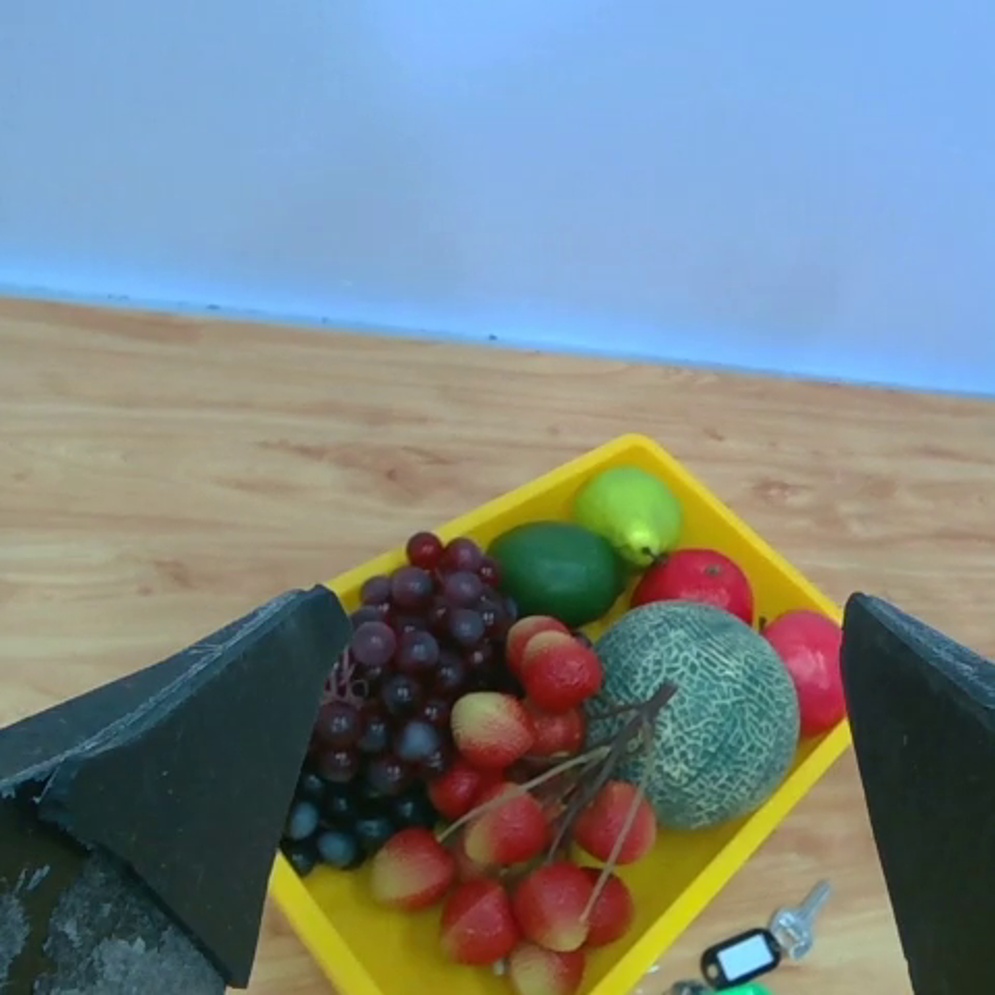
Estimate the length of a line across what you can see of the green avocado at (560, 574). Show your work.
Actual size ≈ 6.6 cm
Edge pixels: (540, 523), (581, 625)
Apparent size = √((581 − 540)² + (625 − 523)²) = 110 px
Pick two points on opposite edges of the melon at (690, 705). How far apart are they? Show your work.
Actual size ≈ 11.6 cm
Edge pixels: (617, 620), (769, 796)
Apparent size = √((769 − 617)² + (796 − 620)²) = 233 px
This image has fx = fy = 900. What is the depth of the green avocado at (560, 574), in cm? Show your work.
Distance = focal length × actual size / apparent size = 900 × 6.6 / 110 = 54.0 cm
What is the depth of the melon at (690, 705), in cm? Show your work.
Distance = focal length × actual size / apparent size = 900 × 11.6 / 233 = 44.8 cm
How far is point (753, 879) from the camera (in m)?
0.504
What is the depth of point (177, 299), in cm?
68.4
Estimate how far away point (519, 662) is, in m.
0.447
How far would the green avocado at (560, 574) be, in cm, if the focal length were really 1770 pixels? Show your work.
Distance = focal length × actual size / apparent size = 1770 × 6.6 / 110 = 106.2 cm
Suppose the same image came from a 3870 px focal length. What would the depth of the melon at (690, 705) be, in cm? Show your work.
Distance = focal length × actual size / apparent size = 3870 × 11.6 / 233 = 192.7 cm
